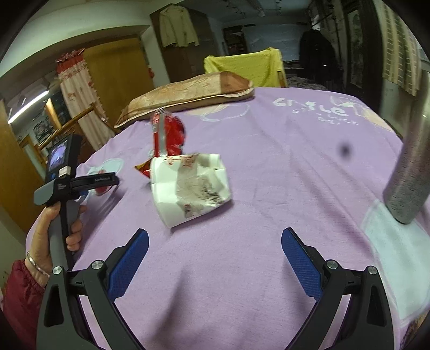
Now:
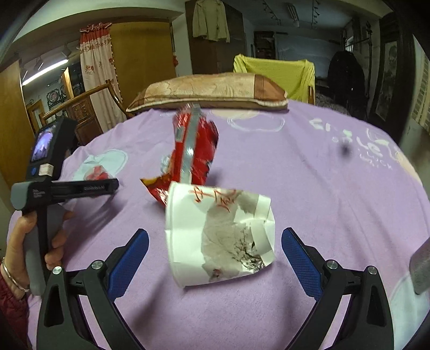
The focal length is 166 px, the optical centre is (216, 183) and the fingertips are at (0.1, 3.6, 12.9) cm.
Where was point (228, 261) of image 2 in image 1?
[194, 199]
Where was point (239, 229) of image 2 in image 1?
[201, 178]
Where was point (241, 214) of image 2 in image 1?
[201, 169]
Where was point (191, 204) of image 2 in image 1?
[166, 166]
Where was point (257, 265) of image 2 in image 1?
[217, 200]
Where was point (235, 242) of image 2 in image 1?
[200, 188]
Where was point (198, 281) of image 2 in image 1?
[178, 219]
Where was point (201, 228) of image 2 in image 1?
[174, 181]
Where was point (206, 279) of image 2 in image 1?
[182, 215]
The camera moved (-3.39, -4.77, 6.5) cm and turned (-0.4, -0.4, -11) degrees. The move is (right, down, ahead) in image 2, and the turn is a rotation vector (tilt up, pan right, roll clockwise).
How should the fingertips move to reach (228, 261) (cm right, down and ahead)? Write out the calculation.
Same point in image 1: (194, 199)
Lens distortion: too large to triangulate
Estimated depth ≈ 11.4 cm
Right of the camera ≈ 0.9 cm
Down from the camera ≈ 5.8 cm
From the fingertips = (right, down, depth) - fingertips = (0.9, 5.8, 11.4) - (0.1, 3.6, 12.9) = (0.8, 2.2, -1.5) cm
Is that point where the fingertips would close? maybe
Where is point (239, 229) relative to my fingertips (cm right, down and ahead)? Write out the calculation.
Same point in image 1: (201, 178)
Lens distortion: small
With the camera's turn undone = (201, 178) rotated by (0.4, 0.4, 11) degrees = (203, 174)
Shift in y = 174 - 229 = -55 px
Pixels from centre = 174 - 183 = -9 px
Depth = (focal length * move down - pixels from centre * move ahead) / shift = (166 * (-4.77) - (-9) * 6.5) / (-55) = (-791.82 - (-58.5)) / (-55) = -733.32 / (-55) = 13.3 cm
Right of the camera = (x - centre x) * depth / focal length = (239 - 216) * 13.3 / 166 = 1.8 cm
Down from the camera = (y - centre y) * depth / focal length = (229 - 183) * 13.3 / 166 = 3.7 cm
From the fingertips = (right, down, depth) - fingertips = (1.8, 3.7, 13.3) - (0.1, 3.6, 12.9) = (1.7, 0.1, 0.4) cm
Is that point where the fingertips would close? yes
